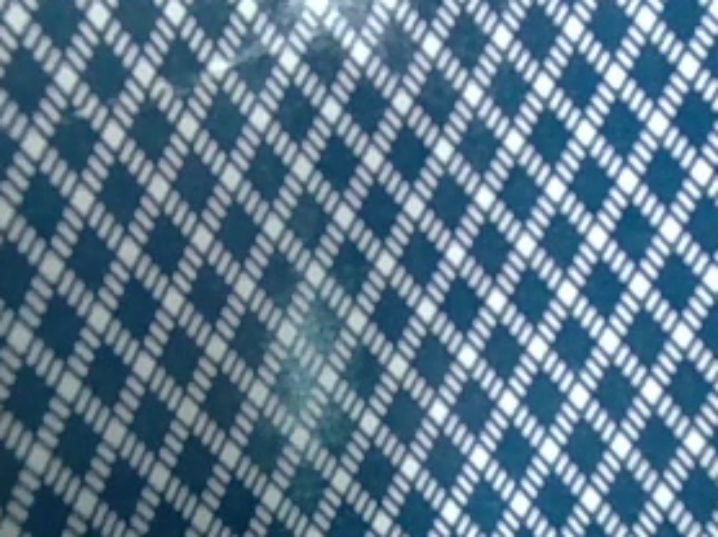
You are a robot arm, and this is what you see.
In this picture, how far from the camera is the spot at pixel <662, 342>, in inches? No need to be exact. Close to 2 in.
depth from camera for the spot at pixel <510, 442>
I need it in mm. I'd estimate 60 mm.
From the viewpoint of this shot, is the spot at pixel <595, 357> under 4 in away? yes
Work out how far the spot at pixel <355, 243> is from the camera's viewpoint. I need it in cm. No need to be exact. 6 cm or so.
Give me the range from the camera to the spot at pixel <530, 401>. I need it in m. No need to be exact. It's 0.06 m away.
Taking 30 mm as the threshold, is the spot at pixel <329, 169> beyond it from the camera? yes
